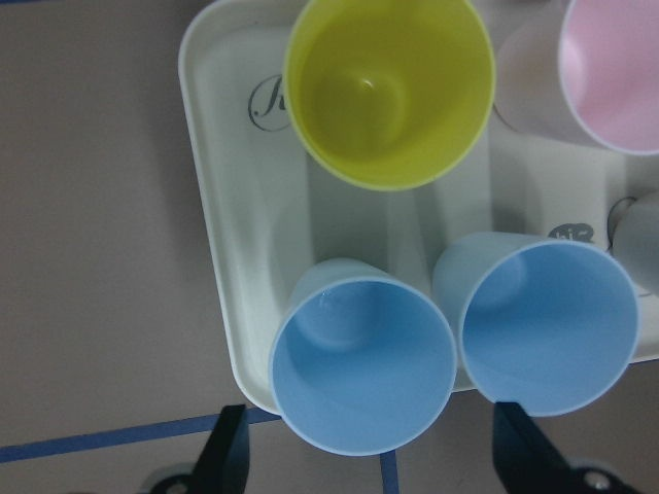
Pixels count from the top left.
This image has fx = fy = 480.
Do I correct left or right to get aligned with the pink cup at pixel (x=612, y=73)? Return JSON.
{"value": "right"}

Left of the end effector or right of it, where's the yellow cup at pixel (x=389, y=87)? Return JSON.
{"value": "right"}

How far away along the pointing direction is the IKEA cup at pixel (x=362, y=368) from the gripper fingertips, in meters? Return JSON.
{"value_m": 0.090}

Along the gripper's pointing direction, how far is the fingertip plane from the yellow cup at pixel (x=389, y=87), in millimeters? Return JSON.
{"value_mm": 99}

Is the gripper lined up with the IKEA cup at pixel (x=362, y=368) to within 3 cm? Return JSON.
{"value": true}

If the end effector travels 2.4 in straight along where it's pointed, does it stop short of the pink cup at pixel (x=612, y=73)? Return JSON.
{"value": true}

